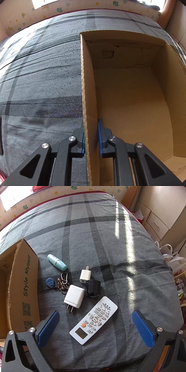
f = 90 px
Query: how far away is pixel <89, 285> from the camera in this shot
Answer in inches. Round it. Spell it out.
Result: eight inches
Query: Distance from the mint tube @ <56, 262> to the black holder @ <92, 288>? Answer in inches. Round it. Spell it out.
Result: five inches
Query: Range to pixel <125, 344>? Answer in inches. Round it. Spell it out.
Result: seven inches
Query: Depth estimate for the black holder @ <92, 288>, please. Answer in inches. Round it. Spell it out.
Result: eight inches
Query: In terms of depth, which comes first from the camera: the white remote @ <94, 319> or the mint tube @ <56, 262>?
Result: the white remote
Query: Which of pixel <78, 359> or pixel <102, 250> is the shorter distance from the camera?
Result: pixel <78, 359>
Query: depth from camera for pixel <87, 252>
Answer in inches. Round it. Spell it out.
Result: eleven inches
